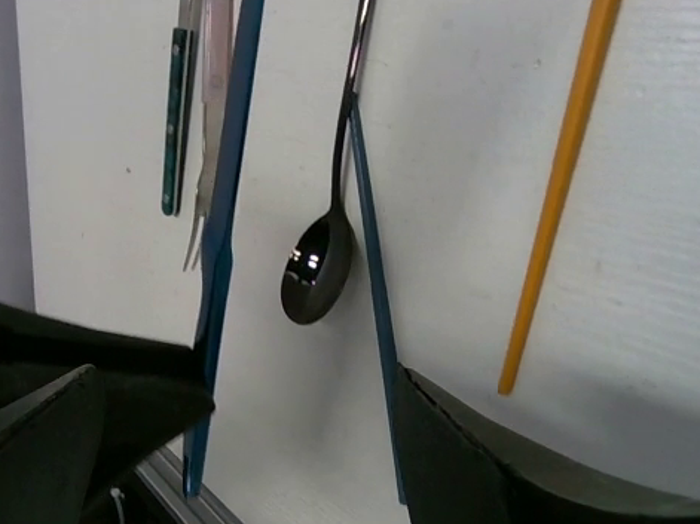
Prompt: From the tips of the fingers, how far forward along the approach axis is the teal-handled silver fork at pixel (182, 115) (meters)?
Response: It's 0.24 meters.

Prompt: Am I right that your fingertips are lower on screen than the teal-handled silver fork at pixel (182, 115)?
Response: Yes.

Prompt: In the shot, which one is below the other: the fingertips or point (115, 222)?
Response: The fingertips appear below point (115, 222) in the shot.

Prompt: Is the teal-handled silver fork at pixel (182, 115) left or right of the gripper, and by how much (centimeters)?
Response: Looks like 5 centimeters to the left.

